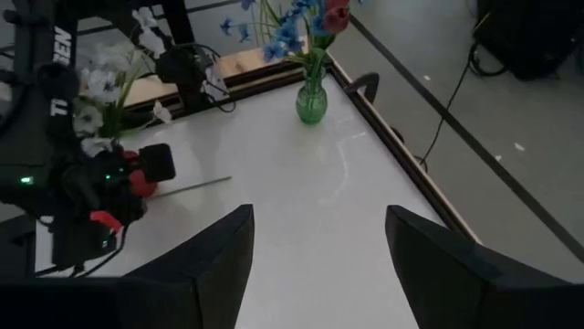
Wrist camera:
What's nearer the camera in this picture, point 336,97 or point 511,208? Point 336,97, it seems.
Is it more than 0.3 metres from the camera to point 16,222? yes
Quick sanity check: point 246,119 more than 0.3 metres out from the camera? yes
farther from camera: point 361,69 than point 57,217? yes
How far from the camera would you say point 73,227 is? No need to be exact. Close to 0.33 metres.
Point 246,119 to point 16,222, how far? No need to be exact. That's roughly 0.50 metres.
